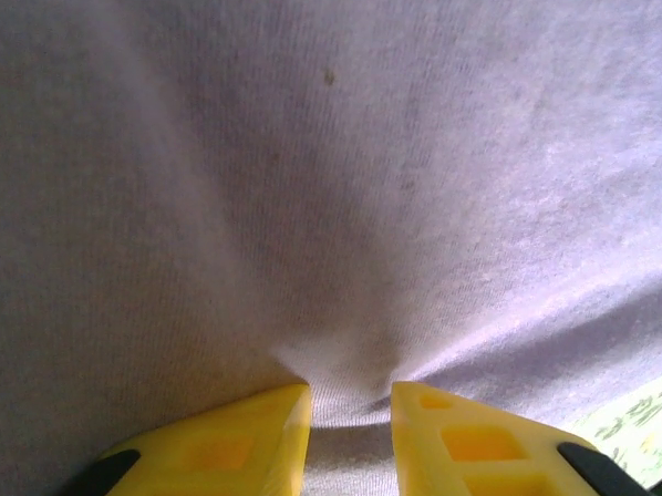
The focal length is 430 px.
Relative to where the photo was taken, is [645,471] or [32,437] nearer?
[32,437]

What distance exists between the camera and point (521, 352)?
0.120 meters

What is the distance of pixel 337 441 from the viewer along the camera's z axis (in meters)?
0.103

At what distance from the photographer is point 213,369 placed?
7.4 cm

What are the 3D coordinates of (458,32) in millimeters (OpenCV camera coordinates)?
(18, -30, 59)

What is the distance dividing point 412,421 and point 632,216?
8.0cm

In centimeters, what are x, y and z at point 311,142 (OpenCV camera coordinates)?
(-0.3, -1.5, 6.1)

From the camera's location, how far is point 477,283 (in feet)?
0.303

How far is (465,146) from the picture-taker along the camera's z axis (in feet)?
0.237

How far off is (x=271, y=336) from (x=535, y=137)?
6.0 centimetres

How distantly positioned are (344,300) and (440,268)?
0.067ft

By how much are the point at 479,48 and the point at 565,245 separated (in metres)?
0.058

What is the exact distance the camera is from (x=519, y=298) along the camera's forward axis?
0.340 feet

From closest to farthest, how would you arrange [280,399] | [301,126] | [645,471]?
[301,126], [280,399], [645,471]

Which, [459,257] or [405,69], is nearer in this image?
[405,69]

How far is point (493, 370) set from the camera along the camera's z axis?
0.117 m

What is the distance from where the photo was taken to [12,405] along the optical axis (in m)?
0.061

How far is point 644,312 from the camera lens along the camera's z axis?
0.136m

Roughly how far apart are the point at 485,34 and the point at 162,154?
4.9cm

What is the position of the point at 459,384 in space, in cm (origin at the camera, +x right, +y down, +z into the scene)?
(3.4, 3.6, 11.3)

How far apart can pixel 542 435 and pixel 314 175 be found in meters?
0.053

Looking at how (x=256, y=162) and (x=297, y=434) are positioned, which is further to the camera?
(x=297, y=434)

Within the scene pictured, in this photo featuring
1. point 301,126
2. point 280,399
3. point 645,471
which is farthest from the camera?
point 645,471
